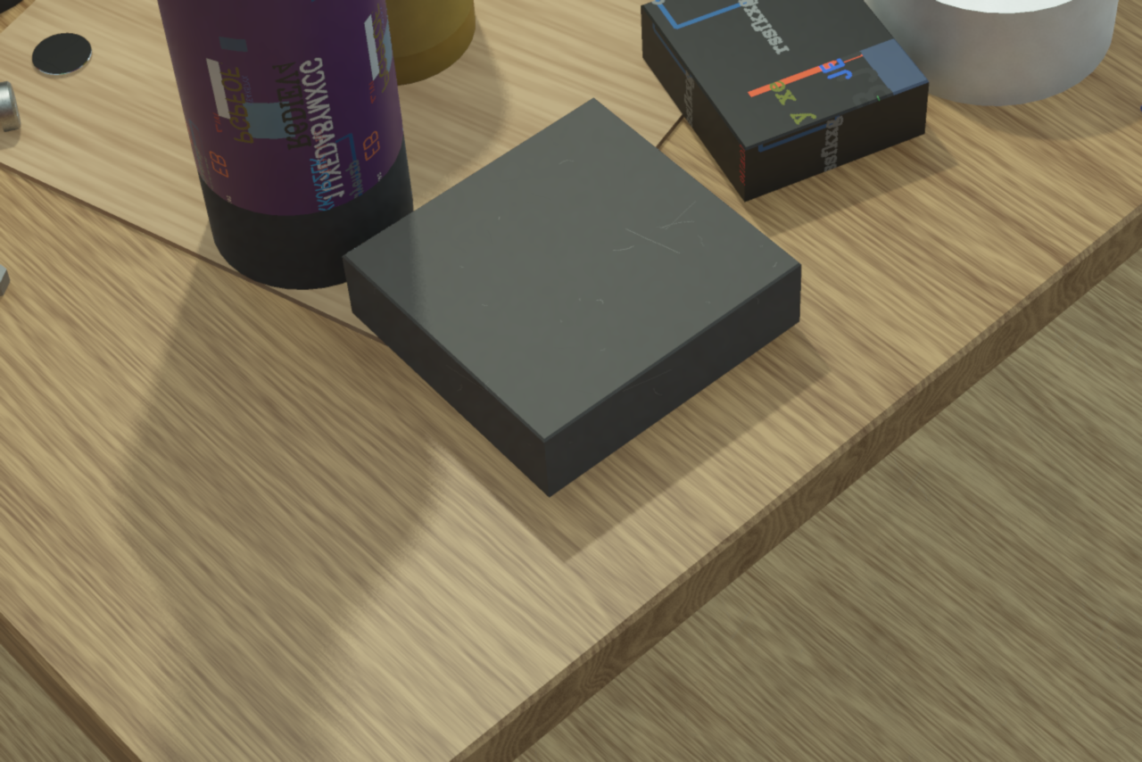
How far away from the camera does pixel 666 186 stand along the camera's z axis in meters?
0.905

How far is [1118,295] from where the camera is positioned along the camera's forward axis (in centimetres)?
198.0

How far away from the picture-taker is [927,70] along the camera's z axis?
3.178ft

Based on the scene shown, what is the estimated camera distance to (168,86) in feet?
3.267

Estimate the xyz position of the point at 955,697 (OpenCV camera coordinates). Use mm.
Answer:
(266, 219, 1759)

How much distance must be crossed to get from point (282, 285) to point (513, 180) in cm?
9.3

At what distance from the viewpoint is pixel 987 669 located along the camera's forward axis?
1.772m

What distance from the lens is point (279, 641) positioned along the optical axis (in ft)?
2.734

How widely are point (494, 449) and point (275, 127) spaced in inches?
5.25

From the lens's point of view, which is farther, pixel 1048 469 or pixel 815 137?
pixel 1048 469

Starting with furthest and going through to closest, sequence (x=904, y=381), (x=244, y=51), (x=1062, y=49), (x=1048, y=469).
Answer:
(x=1048, y=469), (x=1062, y=49), (x=904, y=381), (x=244, y=51)

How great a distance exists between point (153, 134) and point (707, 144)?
214 millimetres

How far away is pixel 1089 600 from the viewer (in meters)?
1.804

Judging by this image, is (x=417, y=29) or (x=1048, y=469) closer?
(x=417, y=29)

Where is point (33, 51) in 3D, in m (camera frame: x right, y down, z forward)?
(-0.213, -0.131, 1.009)

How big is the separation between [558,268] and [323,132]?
3.69 inches

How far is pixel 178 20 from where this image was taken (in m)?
0.836
